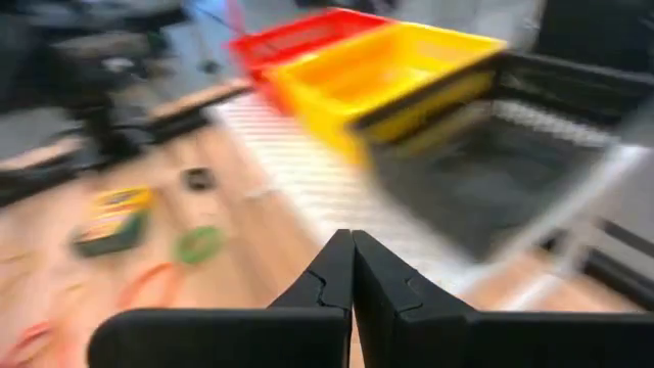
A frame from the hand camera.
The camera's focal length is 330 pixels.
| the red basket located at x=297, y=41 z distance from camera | 39 centimeters. |
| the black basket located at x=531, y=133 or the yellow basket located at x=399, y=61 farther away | The yellow basket. |
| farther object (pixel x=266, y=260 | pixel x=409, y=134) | Pixel x=266, y=260. |
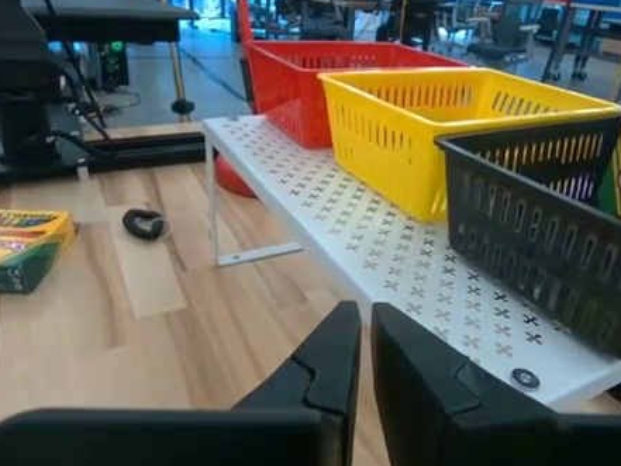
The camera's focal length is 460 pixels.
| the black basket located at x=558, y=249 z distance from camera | 16 centimeters. |
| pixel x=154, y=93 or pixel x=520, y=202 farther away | Pixel x=154, y=93. |
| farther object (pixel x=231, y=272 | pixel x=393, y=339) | Pixel x=231, y=272. |
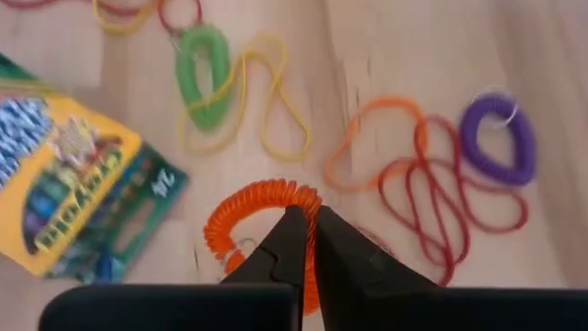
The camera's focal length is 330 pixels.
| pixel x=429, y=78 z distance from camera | 21 centimeters. |
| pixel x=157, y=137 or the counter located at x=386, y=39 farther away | The counter located at x=386, y=39. |
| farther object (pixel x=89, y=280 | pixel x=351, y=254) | Pixel x=89, y=280. |
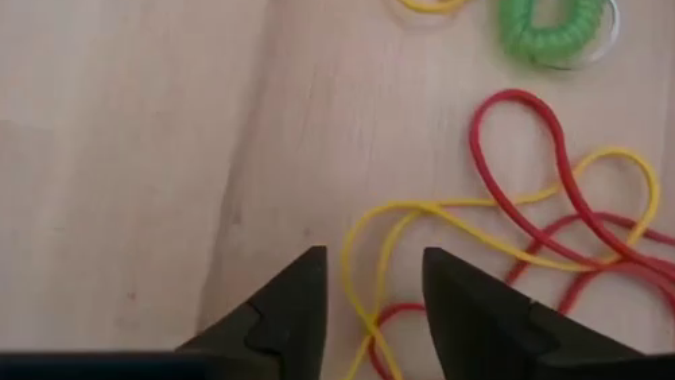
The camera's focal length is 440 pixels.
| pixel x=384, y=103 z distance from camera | 12 centimeters. |
